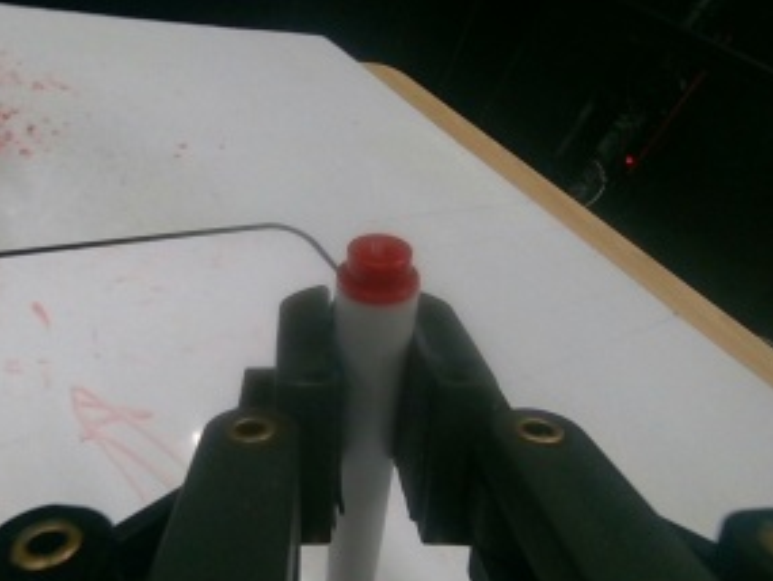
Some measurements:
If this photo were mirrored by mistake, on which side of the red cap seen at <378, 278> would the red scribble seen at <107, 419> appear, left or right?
right

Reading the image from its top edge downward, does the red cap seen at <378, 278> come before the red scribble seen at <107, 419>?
yes

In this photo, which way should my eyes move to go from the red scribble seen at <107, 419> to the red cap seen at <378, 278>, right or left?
right

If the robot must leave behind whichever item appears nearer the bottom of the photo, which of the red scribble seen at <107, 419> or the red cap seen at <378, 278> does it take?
the red cap

